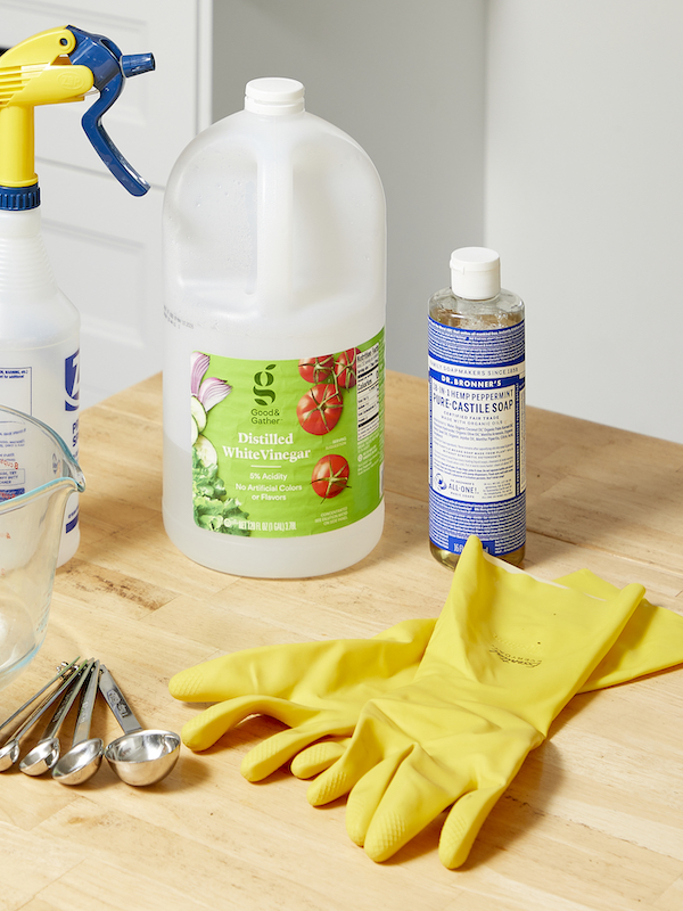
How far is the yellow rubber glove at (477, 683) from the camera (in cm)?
196.9
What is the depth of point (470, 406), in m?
2.087
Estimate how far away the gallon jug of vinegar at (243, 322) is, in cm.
210.0
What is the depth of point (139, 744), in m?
1.929
